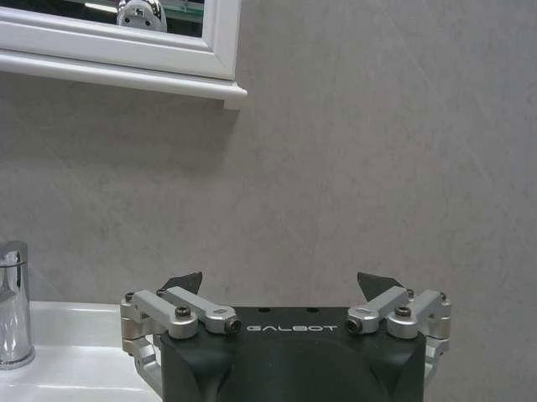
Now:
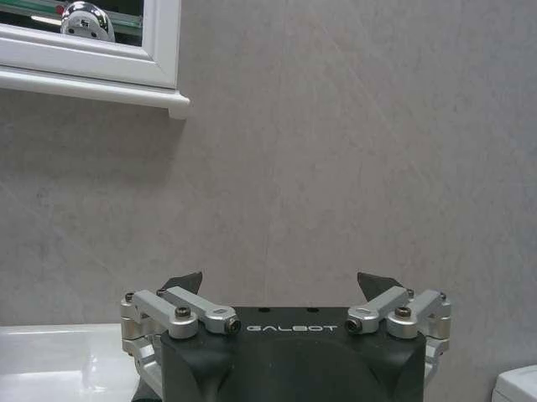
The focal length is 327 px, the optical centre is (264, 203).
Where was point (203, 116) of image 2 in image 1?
[257, 107]
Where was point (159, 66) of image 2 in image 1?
[217, 57]
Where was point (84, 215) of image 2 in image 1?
[140, 203]
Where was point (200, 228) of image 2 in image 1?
[249, 219]
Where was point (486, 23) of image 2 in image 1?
out of view
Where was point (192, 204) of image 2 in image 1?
[243, 195]
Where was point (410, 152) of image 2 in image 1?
[473, 146]
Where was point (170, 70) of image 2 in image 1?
[229, 61]
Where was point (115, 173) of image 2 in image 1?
[170, 163]
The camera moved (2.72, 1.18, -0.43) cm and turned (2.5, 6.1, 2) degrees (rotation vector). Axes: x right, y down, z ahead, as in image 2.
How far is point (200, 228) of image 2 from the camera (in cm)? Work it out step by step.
Match in image 1: (249, 219)
Lens distortion: small
With the camera's turn undone = (249, 219) rotated by (-2.5, -6.1, -2) degrees = (215, 235)
Disparity in x = 215 - 200 = 15 px
Pixels from centre = 215 - 264 = -49 px
Depth = (focal length * move right - pixels from centre * move ahead) / disparity = (327 * 2.72 - (-49) * (-0.43)) / 15 = (889.44 - 21.07) / 15 = 868.37 / 15 = 57.9 cm
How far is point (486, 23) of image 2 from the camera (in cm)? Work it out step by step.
Match in image 1: out of view, so can't triangulate
Depth by eye ~ 67.3 cm
